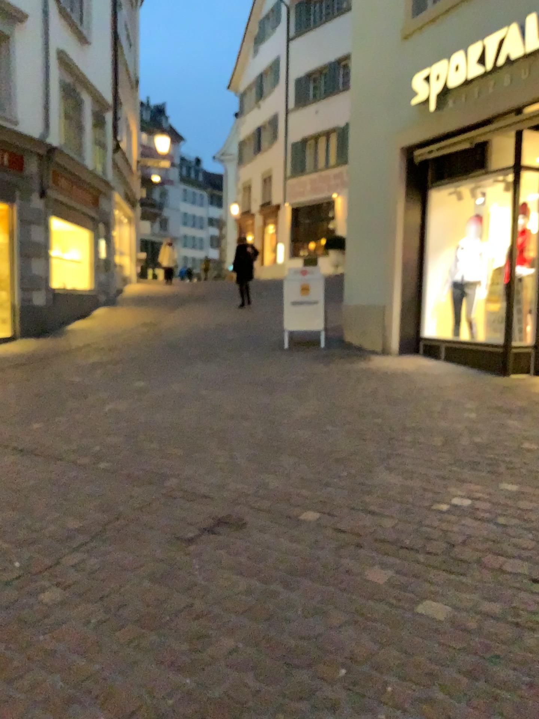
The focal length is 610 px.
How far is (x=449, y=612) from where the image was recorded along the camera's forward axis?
205 centimetres

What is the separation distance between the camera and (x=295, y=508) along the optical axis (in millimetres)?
2967

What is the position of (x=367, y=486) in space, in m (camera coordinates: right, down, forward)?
(0.52, 0.71, 3.19)

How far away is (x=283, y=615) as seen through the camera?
2.09 meters

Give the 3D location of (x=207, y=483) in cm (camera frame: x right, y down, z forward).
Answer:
(-34, 73, 339)

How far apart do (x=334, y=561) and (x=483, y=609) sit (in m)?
0.60

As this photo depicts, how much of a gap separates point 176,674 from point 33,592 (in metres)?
0.85

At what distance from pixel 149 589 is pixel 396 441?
2085 millimetres

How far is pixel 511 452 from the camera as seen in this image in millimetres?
3611

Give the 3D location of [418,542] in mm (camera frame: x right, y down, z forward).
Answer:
(631, 801, 2551)

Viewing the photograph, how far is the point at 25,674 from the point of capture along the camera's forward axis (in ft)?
6.29

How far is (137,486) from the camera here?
342cm

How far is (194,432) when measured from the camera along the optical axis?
4371 mm

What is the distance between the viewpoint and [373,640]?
6.32 ft

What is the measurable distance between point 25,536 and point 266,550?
121cm

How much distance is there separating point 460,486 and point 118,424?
8.76 feet

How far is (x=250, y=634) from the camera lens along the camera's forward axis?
6.57 ft
